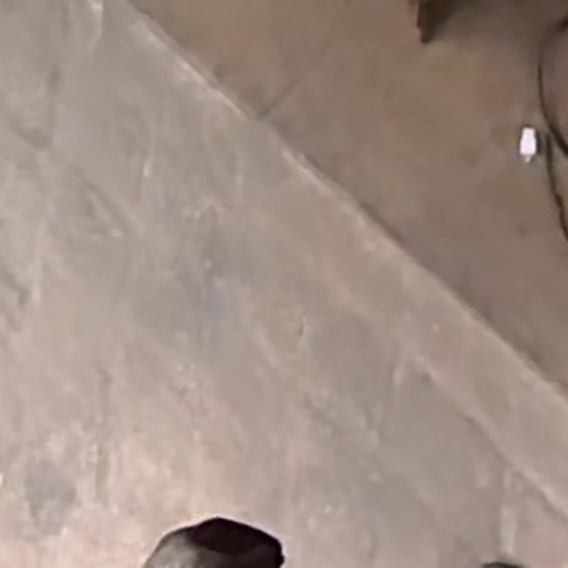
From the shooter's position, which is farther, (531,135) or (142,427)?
(142,427)

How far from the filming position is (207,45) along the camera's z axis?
1.554 metres

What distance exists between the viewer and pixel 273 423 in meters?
1.529

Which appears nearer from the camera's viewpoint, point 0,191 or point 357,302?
point 357,302

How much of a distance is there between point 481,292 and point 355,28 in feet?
1.215

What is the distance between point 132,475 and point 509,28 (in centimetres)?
77.5

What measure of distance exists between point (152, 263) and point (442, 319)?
0.401 meters

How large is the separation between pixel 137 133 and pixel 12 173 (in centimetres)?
18.1

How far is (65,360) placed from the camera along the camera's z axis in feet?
5.288

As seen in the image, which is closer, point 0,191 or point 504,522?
point 504,522

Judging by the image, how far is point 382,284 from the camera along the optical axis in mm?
1475

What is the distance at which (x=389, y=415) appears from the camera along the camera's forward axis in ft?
4.822

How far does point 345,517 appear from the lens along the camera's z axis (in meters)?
1.498

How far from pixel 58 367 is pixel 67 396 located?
42mm

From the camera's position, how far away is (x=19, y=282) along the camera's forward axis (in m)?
1.635

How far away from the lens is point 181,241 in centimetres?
156.6

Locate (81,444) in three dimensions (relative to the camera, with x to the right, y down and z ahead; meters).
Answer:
(-0.279, 0.222, 1.617)

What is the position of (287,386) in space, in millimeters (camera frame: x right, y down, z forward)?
(5, 135, 1521)

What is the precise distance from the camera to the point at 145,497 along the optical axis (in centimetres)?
160.8

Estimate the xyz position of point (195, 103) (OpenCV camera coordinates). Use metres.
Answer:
(-0.112, -0.232, 1.558)

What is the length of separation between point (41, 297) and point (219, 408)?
28.5 centimetres
